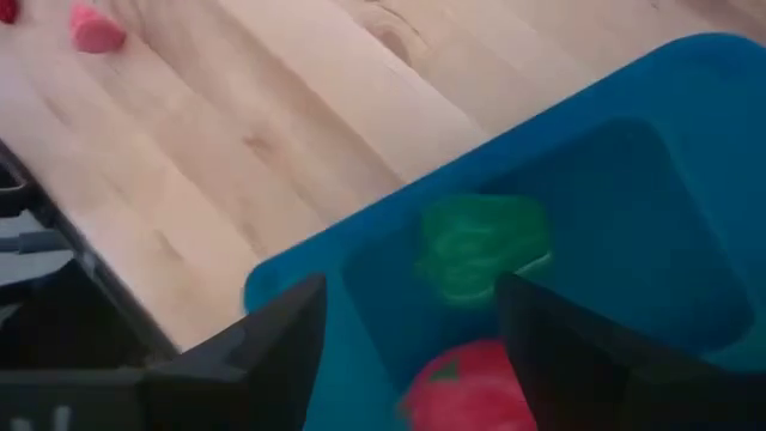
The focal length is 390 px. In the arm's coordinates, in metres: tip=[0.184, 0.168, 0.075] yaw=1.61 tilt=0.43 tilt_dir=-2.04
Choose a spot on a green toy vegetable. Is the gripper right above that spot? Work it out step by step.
Green toy vegetable: at (479, 246)
Going straight down, the gripper lands at: (459, 239)
Gap right in the picture ≈ 0.009 m
Gap up in the picture ≈ -0.003 m
Picture right, in the arm's axes = (cos(yaw), sin(yaw)) = (cos(1.61), sin(1.61)) = (-0.039, 0.999)
Picture up, in the arm's axes = (-sin(yaw), cos(yaw)) = (-0.999, -0.039)
Move = gap right × picture right + gap up × picture up = 0.009 × (-0.039, 0.999) + (-0.003) × (-0.999, -0.039) = (0.003, 0.009) m
Goal = tip + move = (0.184, 0.168) + (0.003, 0.009) = (0.187, 0.177) m
Distance to move = √(0.003² + 0.009²) = 0.009 m
Lined up (within 0.02 m)? 0.009 < 0.02, so yes
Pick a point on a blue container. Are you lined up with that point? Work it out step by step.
Blue container: at (646, 180)
Going straight down, the gripper lands at: (459, 239)
Gap right in the picture ≈ 0.073 m
Gap up in the picture ≈ 0.025 m
Picture right, in the arm's axes = (cos(yaw), sin(yaw)) = (cos(1.61), sin(1.61)) = (-0.039, 0.999)
Picture up, in the arm's axes = (-sin(yaw), cos(yaw)) = (-0.999, -0.039)
Move = gap right × picture right + gap up × picture up = 0.073 × (-0.039, 0.999) + 0.025 × (-0.999, -0.039) = (-0.028, 0.072) m
Goal = tip + move = (0.184, 0.168) + (-0.028, 0.072) = (0.156, 0.240) m
Distance to move = √((-0.028)² + 0.072²) = 0.077 m
Lined up (within 0.02 m)? 0.077 ≥ 0.02, so no
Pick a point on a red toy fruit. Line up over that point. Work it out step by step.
Red toy fruit: at (473, 389)
Going straight down, the gripper lands at: (459, 239)
Gap right in the picture ≈ 0.011 m
Gap up in the picture ≈ -0.060 m
Picture right, in the arm's axes = (cos(yaw), sin(yaw)) = (cos(1.61), sin(1.61)) = (-0.039, 0.999)
Picture up, in the arm's axes = (-sin(yaw), cos(yaw)) = (-0.999, -0.039)
Move = gap right × picture right + gap up × picture up = 0.011 × (-0.039, 0.999) + (-0.060) × (-0.999, -0.039) = (0.060, 0.013) m
Goal = tip + move = (0.184, 0.168) + (0.060, 0.013) = (0.244, 0.181) m
Distance to move = √(0.060² + 0.013²) = 0.061 m
Lined up to begin with (within 0.02 m)? 0.061 ≥ 0.02, so no
